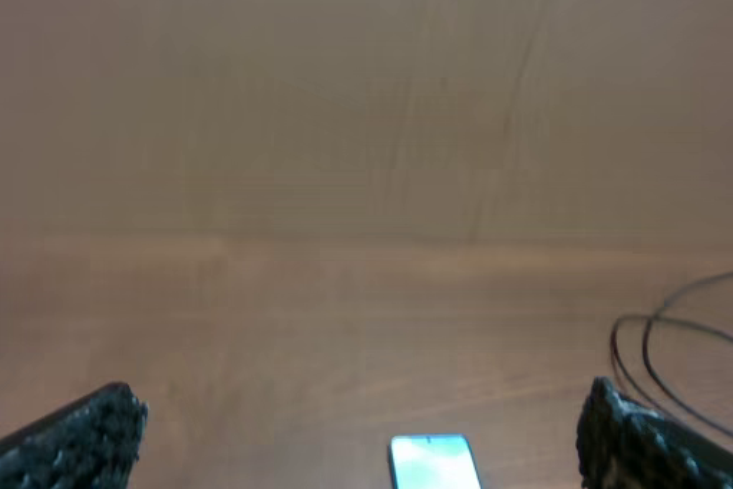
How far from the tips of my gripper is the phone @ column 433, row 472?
About 0.360 meters.
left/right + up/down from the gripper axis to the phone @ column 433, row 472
Right: 0.060 meters, down: 0.288 meters.
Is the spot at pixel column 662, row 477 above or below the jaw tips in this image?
Below.
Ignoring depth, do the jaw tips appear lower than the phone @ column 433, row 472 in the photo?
No.
